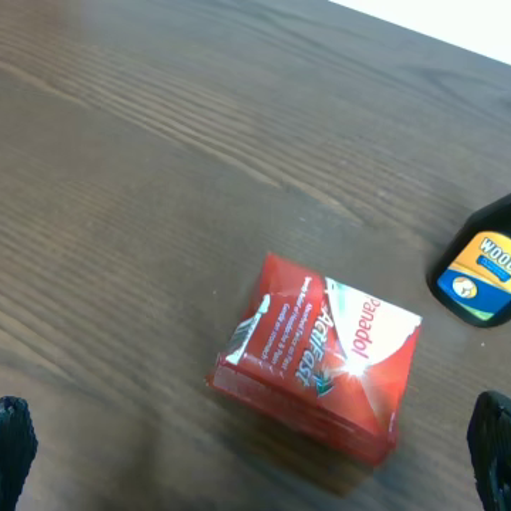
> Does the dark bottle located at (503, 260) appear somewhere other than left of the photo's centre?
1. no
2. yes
2. yes
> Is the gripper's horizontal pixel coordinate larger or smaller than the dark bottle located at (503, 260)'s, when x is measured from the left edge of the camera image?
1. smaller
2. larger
1. smaller
